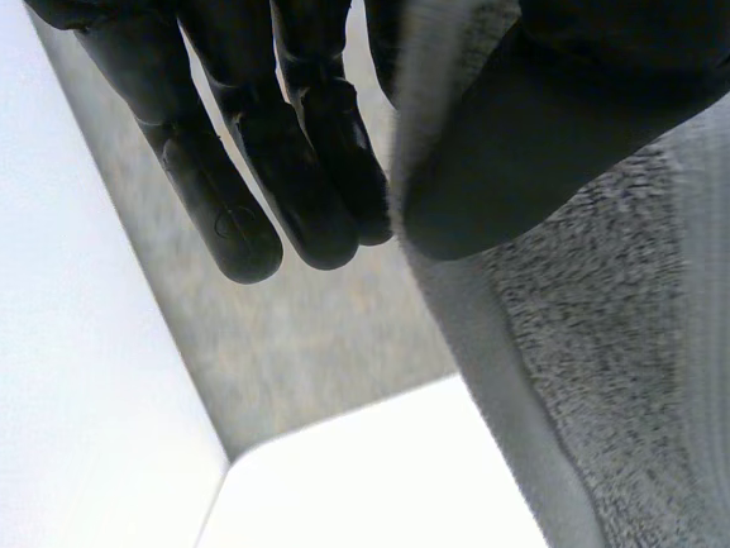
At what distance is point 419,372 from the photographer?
71.2 cm

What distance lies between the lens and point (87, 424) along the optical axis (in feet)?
1.501

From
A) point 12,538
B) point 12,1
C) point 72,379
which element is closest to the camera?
point 12,538

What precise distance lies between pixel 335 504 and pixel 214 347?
0.945 ft

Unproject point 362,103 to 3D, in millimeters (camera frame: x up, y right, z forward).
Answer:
(221, -3, 643)

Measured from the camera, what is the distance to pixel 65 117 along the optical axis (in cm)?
61.5

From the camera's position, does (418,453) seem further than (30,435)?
Yes

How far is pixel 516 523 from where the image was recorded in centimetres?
40.3

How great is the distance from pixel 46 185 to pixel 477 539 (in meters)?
0.544

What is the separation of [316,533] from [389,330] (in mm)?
288

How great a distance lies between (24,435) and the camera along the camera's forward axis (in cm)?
38.5

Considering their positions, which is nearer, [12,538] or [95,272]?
[12,538]

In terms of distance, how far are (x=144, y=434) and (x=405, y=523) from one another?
0.290 meters

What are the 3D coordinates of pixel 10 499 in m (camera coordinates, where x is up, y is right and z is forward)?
(-0.158, -0.248, 0.354)

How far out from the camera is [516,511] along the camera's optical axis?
415 mm

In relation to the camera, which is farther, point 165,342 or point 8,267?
point 165,342

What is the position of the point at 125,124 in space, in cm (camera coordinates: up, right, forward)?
(19.1, -30.5, 64.2)

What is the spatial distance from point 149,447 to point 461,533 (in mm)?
337

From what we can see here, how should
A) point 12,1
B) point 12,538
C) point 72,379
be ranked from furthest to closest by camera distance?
point 12,1, point 72,379, point 12,538

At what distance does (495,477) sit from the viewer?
1.533ft

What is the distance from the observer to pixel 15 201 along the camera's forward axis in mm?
474

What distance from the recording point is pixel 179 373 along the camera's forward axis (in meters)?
0.663

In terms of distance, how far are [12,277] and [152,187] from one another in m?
0.253
